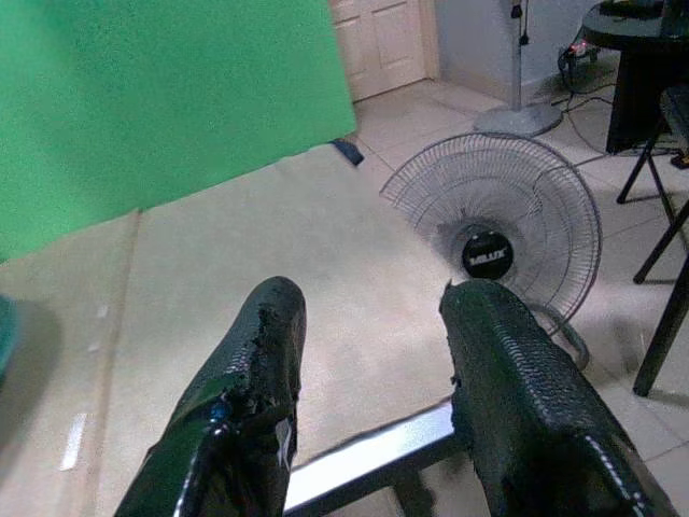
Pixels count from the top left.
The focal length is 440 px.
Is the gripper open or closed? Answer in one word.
Open
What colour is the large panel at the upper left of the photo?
The large panel is bright green.
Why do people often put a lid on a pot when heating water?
A lid keeps heat in, so the water boils sooner.
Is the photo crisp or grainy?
The photo looks grainy, with visible noise and soft detail.
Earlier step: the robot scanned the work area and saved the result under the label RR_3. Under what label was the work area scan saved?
The scan was saved under the label RR_3.
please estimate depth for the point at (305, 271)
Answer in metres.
0.302 metres.
